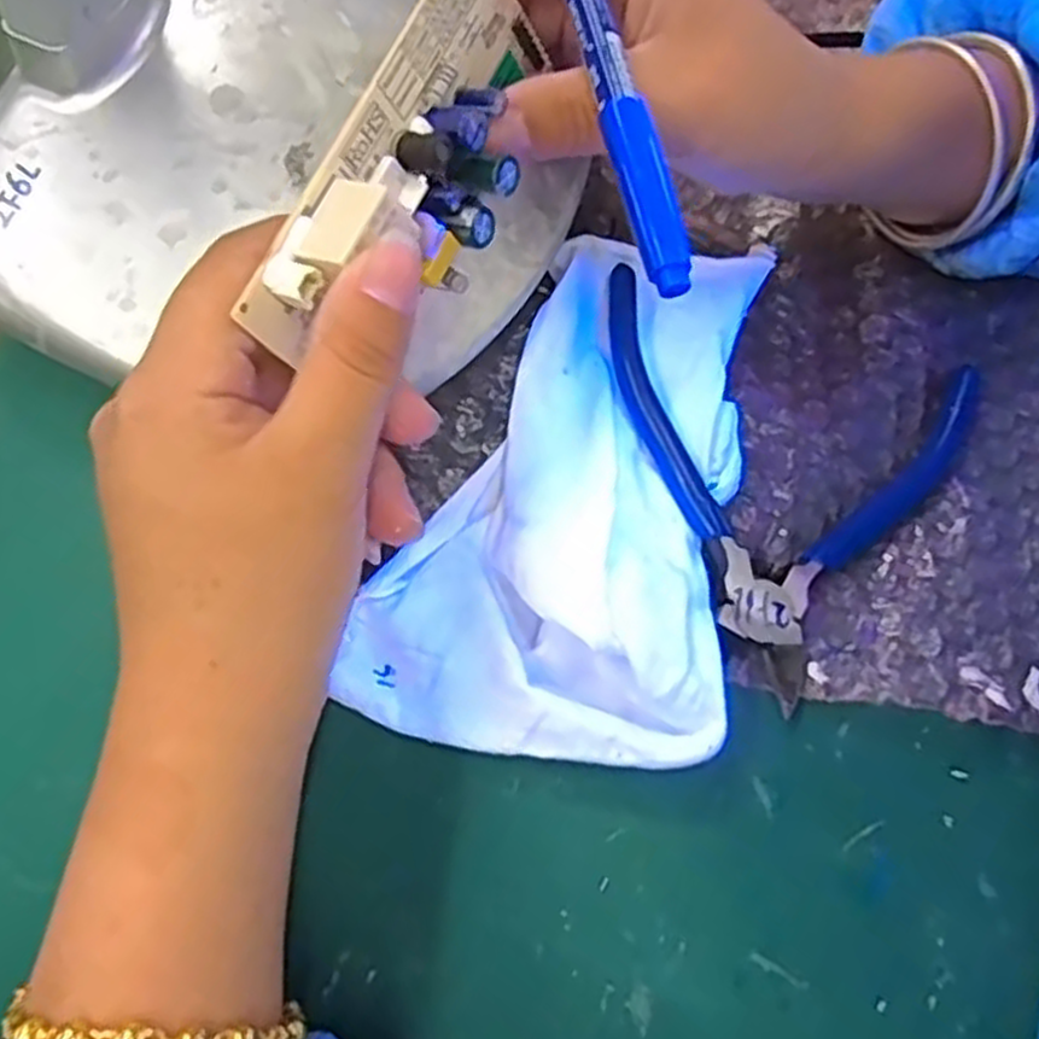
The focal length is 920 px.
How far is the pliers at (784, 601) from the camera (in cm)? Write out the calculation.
Edge pixels: (608, 310), (975, 420)
Physical span across the view ≈ 10.9 cm
Span in pixels = sqrt((975 - 608)^2 + (420 - 310)^2) = 383 px
Distance = focal length * physical span / span in pixels = 920 * 10.9 / 383 = 26.2 cm
